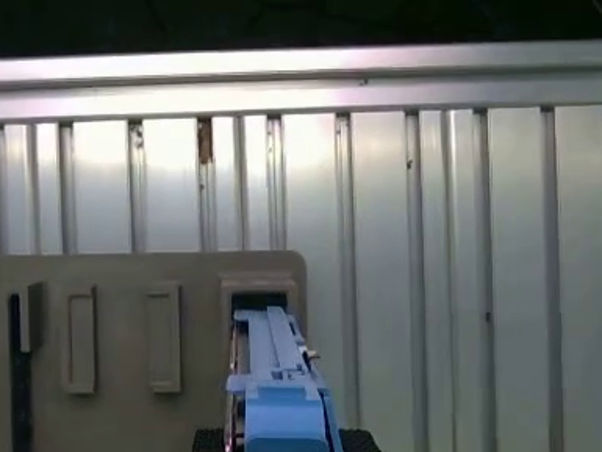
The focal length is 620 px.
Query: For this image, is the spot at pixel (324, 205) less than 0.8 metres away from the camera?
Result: yes
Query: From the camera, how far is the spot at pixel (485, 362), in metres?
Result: 0.373 metres
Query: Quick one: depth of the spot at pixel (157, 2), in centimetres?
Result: 114.1 centimetres
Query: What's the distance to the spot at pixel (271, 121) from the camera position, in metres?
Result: 0.359 metres
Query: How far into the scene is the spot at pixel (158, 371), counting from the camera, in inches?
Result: 13.2 inches
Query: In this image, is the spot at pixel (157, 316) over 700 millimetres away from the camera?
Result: no
